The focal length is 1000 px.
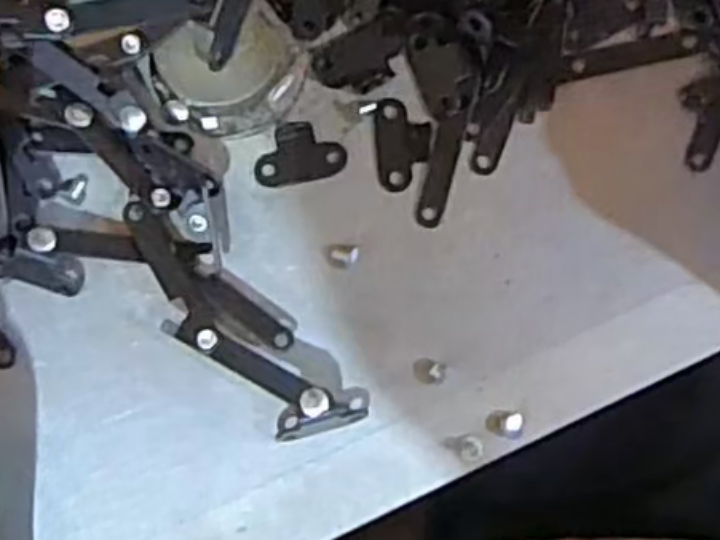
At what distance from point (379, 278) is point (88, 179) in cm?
9.6

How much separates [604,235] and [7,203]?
188 mm

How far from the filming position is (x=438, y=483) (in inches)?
12.30

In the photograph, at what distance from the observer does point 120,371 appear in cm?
31.5

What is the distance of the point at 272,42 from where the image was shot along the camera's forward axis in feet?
1.010

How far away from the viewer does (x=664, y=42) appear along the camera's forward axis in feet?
1.047

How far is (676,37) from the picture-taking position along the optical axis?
1.046ft

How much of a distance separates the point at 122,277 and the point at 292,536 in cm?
9.7

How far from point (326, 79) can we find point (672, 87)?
0.362 feet

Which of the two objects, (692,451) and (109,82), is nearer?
(109,82)

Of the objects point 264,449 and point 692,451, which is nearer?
point 264,449

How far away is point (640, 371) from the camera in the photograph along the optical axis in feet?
1.033

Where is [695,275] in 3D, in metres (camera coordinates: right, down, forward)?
(0.107, 0.002, 0.318)

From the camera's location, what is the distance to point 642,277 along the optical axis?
318 mm

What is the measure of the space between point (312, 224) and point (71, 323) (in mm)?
82

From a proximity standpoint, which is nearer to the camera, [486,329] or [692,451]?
[486,329]

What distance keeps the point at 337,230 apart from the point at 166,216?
0.054m

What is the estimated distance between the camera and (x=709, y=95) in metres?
0.317

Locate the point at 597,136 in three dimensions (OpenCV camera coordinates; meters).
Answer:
(0.076, -0.042, 0.319)

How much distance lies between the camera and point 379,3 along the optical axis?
0.317 m

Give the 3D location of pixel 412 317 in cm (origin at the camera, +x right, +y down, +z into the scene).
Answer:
(1.7, 1.5, 31.7)
